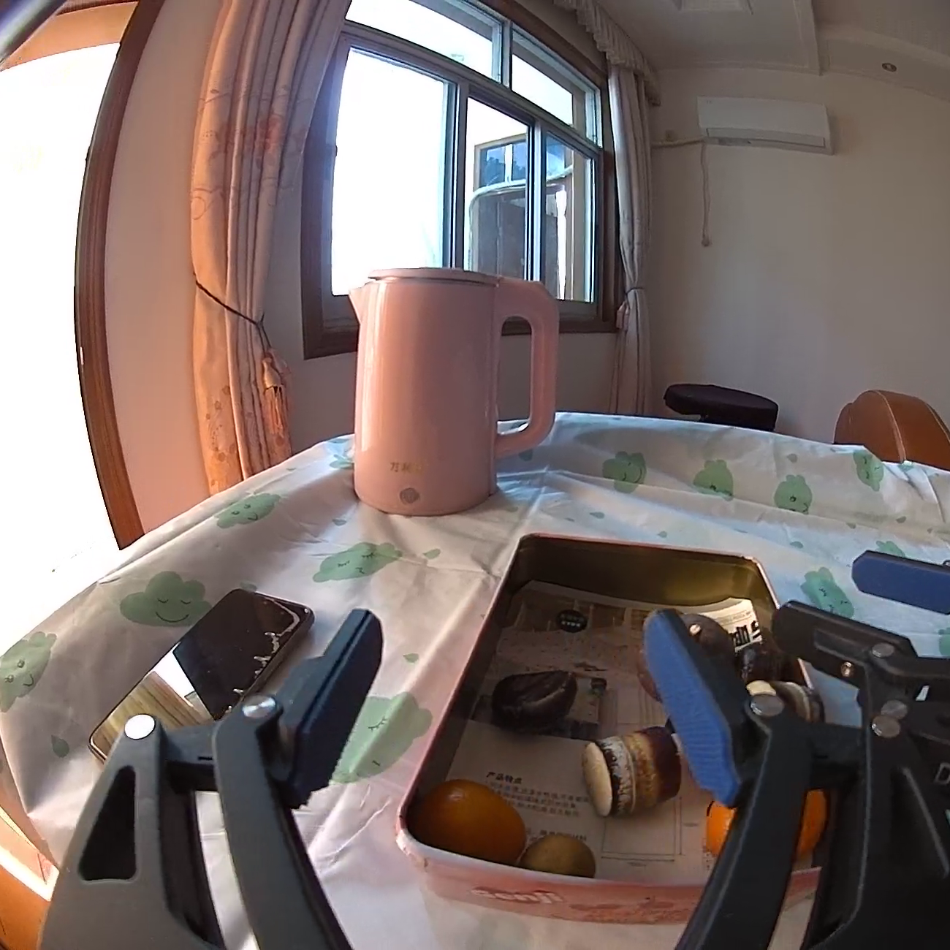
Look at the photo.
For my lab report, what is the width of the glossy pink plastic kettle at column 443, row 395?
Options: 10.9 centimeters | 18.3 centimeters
18.3 centimeters
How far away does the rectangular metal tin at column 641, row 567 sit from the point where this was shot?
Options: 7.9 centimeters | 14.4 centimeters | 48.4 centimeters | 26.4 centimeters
26.4 centimeters
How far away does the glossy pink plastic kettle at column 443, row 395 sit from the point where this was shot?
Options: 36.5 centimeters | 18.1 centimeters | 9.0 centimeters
36.5 centimeters
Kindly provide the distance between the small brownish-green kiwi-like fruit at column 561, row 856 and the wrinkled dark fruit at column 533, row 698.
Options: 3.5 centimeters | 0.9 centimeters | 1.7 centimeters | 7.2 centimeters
7.2 centimeters
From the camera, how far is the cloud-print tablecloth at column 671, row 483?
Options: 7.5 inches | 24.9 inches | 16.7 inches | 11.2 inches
16.7 inches
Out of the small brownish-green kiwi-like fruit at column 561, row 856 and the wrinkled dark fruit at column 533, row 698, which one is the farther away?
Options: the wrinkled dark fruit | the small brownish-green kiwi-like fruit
the wrinkled dark fruit
